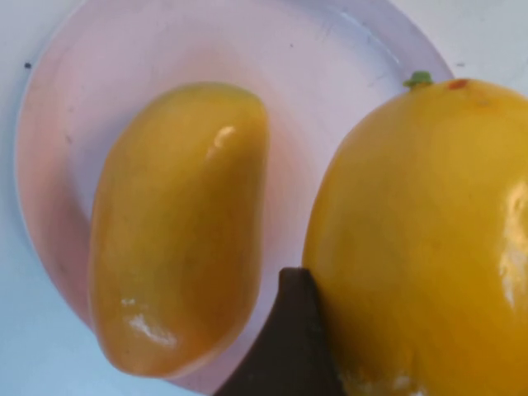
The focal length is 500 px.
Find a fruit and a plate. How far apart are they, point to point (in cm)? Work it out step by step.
Fruit: pixel (175, 243), depth ≈ 17.1 cm
Plate: pixel (323, 61), depth ≈ 18.9 cm
Offset in the image plane ≈ 8.6 cm
Depth offset = 18.9 − 17.1 = 1.8 cm
Straight-line distance = √(offset in the image plane² + depth offset²) = √(8.6² + 1.8²) = 8.8 cm
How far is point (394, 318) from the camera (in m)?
0.09
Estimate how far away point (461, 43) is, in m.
0.18
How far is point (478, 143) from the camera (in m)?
0.09
